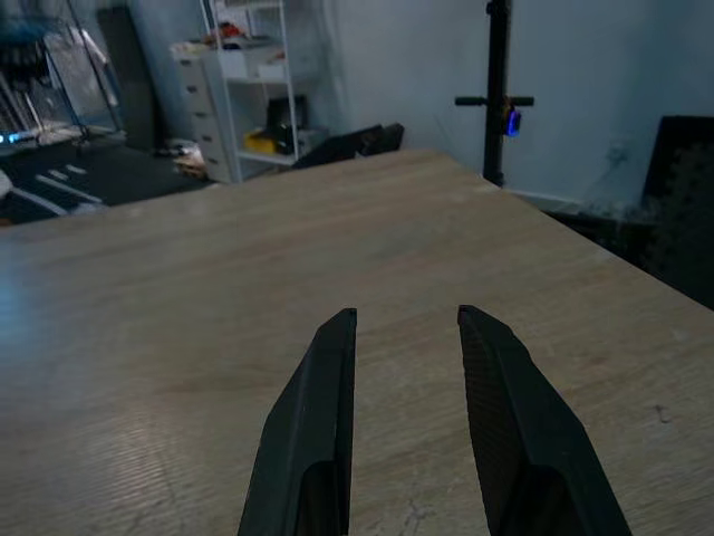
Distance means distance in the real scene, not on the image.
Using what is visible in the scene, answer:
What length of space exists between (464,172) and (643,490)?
435 millimetres

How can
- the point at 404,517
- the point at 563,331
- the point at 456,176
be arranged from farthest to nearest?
the point at 456,176
the point at 563,331
the point at 404,517

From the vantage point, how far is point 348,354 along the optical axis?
0.087 m

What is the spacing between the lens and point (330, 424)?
6.9 cm

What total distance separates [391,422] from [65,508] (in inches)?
6.80

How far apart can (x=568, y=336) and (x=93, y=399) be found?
12.49 inches

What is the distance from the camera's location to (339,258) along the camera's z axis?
43.2 cm

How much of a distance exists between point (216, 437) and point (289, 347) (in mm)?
82

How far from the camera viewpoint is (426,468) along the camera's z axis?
224 millimetres

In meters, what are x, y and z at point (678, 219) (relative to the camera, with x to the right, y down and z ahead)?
(0.812, -0.105, 1.150)

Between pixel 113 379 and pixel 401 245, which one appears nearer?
pixel 113 379

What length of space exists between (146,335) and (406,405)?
8.74 inches

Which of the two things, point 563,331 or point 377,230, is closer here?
point 563,331

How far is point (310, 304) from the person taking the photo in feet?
1.209

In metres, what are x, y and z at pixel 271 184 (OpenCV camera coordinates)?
(-0.122, -0.106, 0.628)

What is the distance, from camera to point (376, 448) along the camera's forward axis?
0.778 feet

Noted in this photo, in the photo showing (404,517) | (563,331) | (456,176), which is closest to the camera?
(404,517)

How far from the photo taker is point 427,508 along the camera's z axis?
0.206m

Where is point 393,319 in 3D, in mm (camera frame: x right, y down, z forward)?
(25, 44, 335)

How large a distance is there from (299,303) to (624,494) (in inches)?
9.80

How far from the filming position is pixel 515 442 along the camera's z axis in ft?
0.231

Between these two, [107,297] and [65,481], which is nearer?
[65,481]

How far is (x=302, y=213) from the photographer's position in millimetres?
533
